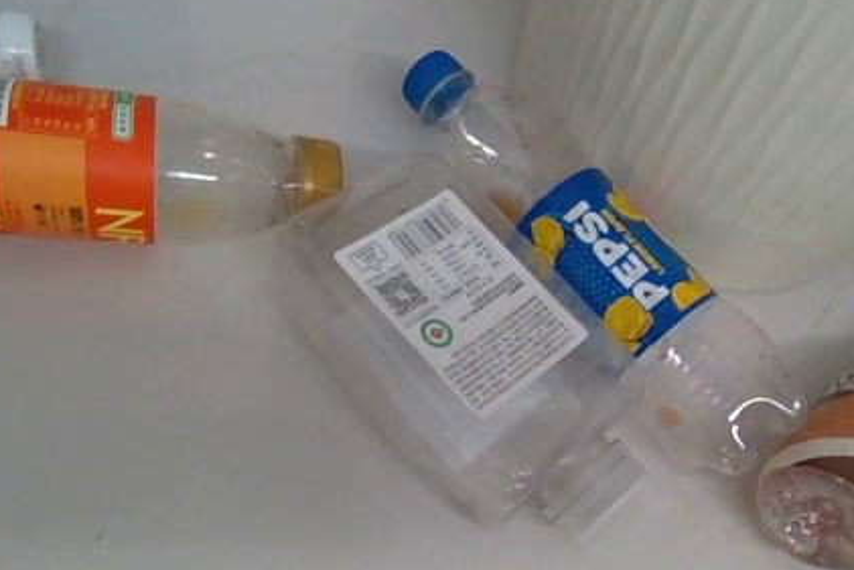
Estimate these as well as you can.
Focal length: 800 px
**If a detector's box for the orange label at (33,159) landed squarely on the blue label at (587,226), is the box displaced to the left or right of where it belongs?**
right

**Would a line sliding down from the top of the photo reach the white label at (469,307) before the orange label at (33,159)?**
no

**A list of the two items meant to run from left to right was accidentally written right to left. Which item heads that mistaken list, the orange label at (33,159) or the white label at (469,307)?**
the white label

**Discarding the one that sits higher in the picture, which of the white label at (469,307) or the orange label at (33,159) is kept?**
the white label

